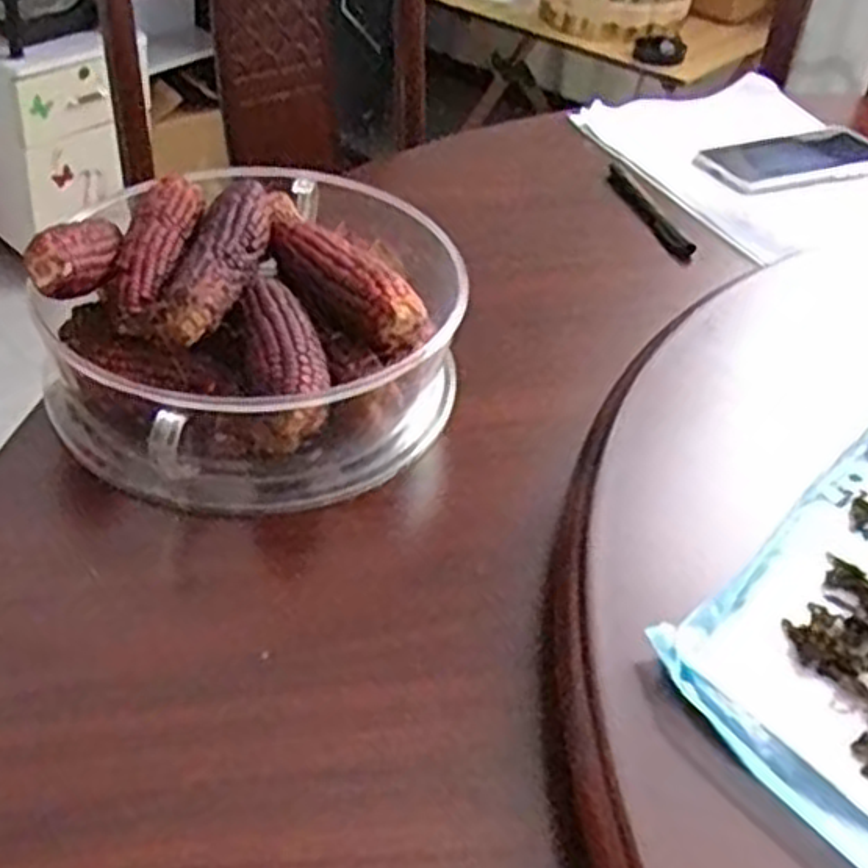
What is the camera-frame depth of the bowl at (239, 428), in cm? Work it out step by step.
Edges: (27, 296), (470, 296)
True size across the line of sight ~ 25.9 cm
Size in pixels = 470 - 27 = 443 px
Focal length ~ 1000 px
Distance from the camera = focal length * true size / size in pixels = 1000 * 25.9 / 443 = 58.5 cm
